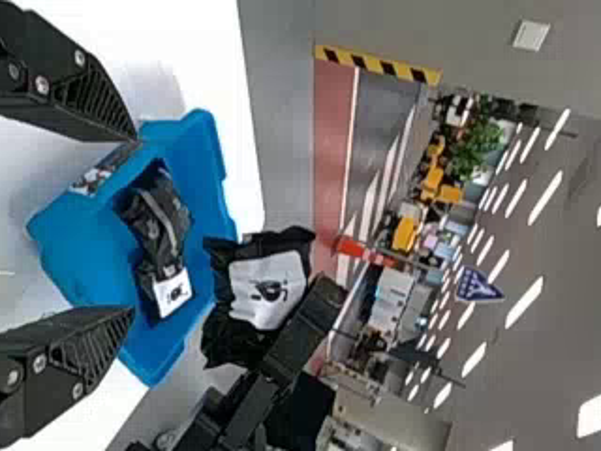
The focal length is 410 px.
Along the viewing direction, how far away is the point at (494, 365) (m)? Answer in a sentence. In this image, the depth of the point at (494, 365) is roughly 5.93 metres.
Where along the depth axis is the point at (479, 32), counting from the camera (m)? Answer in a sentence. The range from the camera to the point at (479, 32) is 2.13 metres.
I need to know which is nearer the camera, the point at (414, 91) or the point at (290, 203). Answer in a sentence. Weighing the point at (414, 91) against the point at (290, 203) for camera distance, the nearer is the point at (290, 203).
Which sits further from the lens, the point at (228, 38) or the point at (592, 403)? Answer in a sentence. Checking the point at (592, 403) against the point at (228, 38), the farther from the camera turns out to be the point at (592, 403).
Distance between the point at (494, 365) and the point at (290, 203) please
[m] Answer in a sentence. In the real scene, the point at (494, 365) and the point at (290, 203) are separated by 4.45 metres, point to point.
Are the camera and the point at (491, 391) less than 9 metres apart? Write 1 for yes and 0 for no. 1
